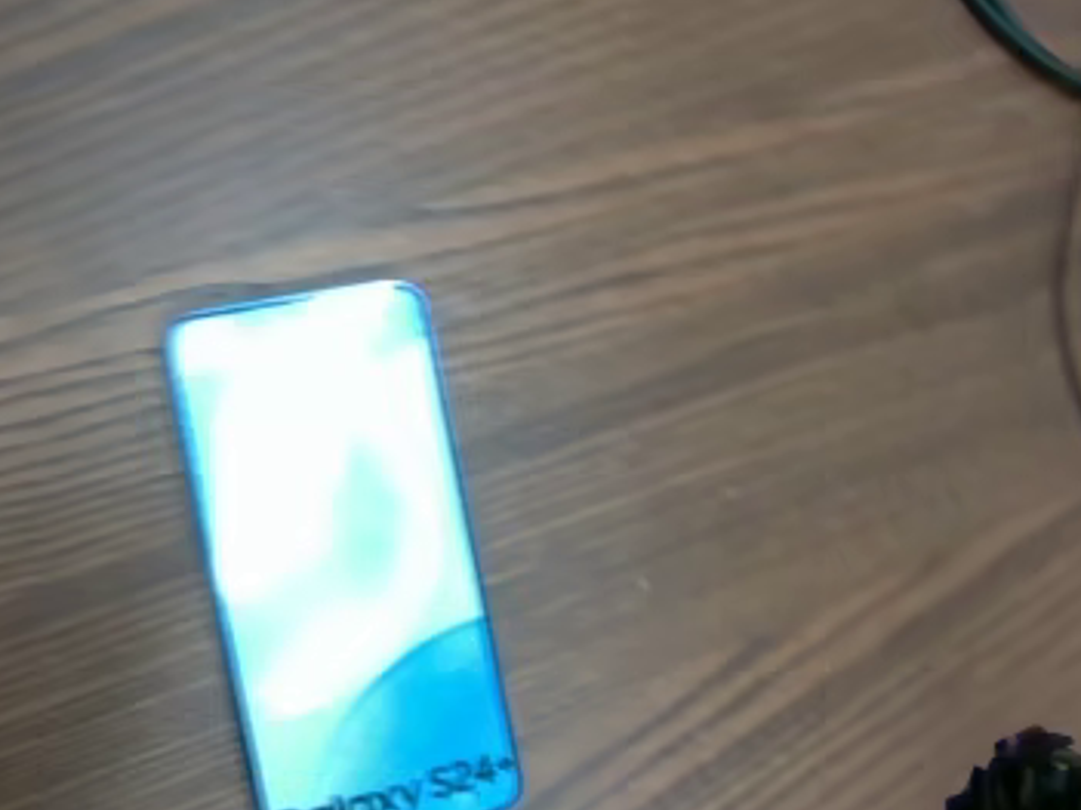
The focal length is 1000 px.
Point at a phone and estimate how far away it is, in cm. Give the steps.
Position in the image: (303, 371)
Endpoints: (214, 599), (473, 547)
Span in pixels = sqrt((473 - 214)^2 + (599 - 547)^2) = 264 px
Real span ≈ 7.6 cm
Depth = focal length * real span / span in pixels = 1000 * 7.6 / 264 = 28.8 cm
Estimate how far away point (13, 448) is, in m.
0.272
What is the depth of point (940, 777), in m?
0.339
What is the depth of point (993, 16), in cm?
36.5
